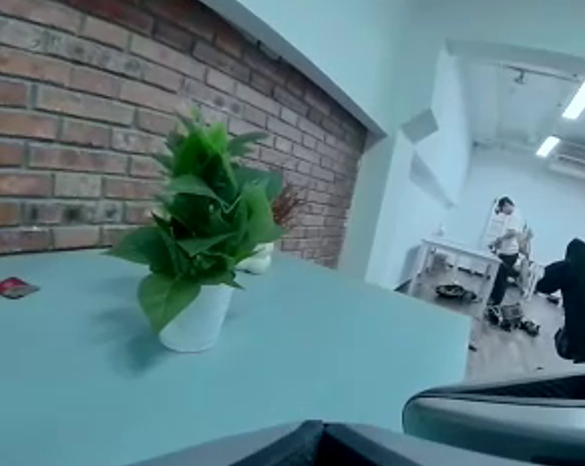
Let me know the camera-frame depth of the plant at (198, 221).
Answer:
About 302 mm.
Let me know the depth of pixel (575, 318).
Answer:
About 1366 mm.
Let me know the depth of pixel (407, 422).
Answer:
About 99 mm.
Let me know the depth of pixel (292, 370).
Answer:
About 346 mm.
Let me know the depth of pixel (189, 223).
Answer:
About 297 mm.
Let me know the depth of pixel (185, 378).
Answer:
About 291 mm.
